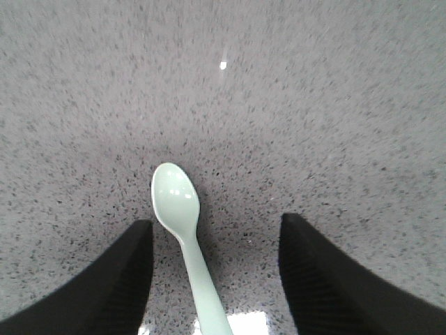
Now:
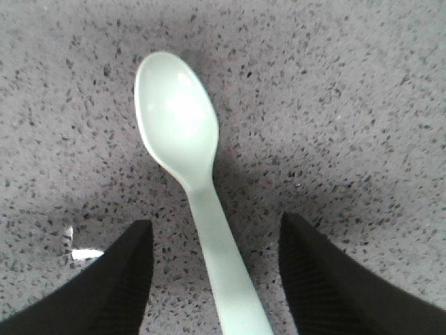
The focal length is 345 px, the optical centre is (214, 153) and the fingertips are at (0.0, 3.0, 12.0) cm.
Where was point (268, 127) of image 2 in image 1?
[230, 205]
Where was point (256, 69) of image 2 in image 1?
[221, 171]
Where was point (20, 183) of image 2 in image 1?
[79, 241]
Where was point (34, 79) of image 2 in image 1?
[93, 179]
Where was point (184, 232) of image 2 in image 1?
[178, 272]
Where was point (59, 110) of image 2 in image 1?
[106, 197]
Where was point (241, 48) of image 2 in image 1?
[212, 159]
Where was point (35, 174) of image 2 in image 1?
[89, 236]
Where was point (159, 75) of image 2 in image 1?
[166, 175]
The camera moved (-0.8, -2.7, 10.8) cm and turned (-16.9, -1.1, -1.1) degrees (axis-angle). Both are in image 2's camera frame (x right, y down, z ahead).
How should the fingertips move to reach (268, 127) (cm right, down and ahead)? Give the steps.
Match in image 1: (230, 205)
Lens distortion: small
Corrected for the turn = (230, 205) rotated by (16.9, 1.1, 1.1) degrees = (237, 103)
Disparity in x = 237 - 268 = -31 px
Pixels from centre = 237 - 214 = 23 px
Depth = (focal length * move right - pixels from centre * move ahead) / disparity = (345 * (-0.8) - 23 * 10.8) / (-31) = (-276 - 248.4) / (-31) = -524.4 / (-31) = 16.9 cm
Right of the camera = (x - centre x) * depth / focal length = (268 - 214) * 16.9 / 345 = 2.6 cm
Down from the camera = (y - centre y) * depth / focal length = (127 - 153) * 16.9 / 345 = -1.3 cm
From the fingertips = (right, down, depth) - fingertips = (2.6, -1.3, 16.9) - (0.0, 3.0, 12.0) = (2.6, -4.3, 4.9) cm
Is that point where the fingertips would close? no
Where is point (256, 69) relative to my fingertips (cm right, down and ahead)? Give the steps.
Match in image 1: (221, 171)
Lens distortion: small
Corrected for the turn = (221, 171) rotated by (16.9, 1.1, 1.1) degrees = (229, 68)
Disparity in x = 229 - 256 = -27 px
Pixels from centre = 229 - 214 = 15 px
Depth = (focal length * move right - pixels from centre * move ahead) / disparity = (345 * (-0.8) - 15 * 10.8) / (-27) = (-276 - 162) / (-27) = -438 / (-27) = 16.2 cm
Right of the camera = (x - centre x) * depth / focal length = (256 - 214) * 16.2 / 345 = 2.0 cm
Down from the camera = (y - centre y) * depth / focal length = (69 - 153) * 16.2 / 345 = -3.9 cm
From the fingertips = (right, down, depth) - fingertips = (2.0, -3.9, 16.2) - (0.0, 3.0, 12.0) = (2.0, -6.9, 4.2) cm
Is that point where the fingertips would close? no
